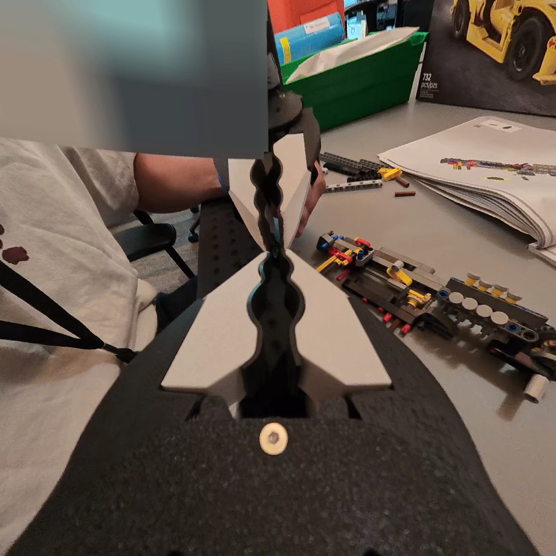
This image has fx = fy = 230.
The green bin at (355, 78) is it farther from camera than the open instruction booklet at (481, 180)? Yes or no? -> yes
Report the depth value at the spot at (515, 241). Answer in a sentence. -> It's 8.7 inches away.
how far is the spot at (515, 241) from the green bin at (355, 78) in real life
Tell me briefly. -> Looks like 16.2 inches.
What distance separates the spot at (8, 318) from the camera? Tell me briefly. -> Close to 6.3 inches.
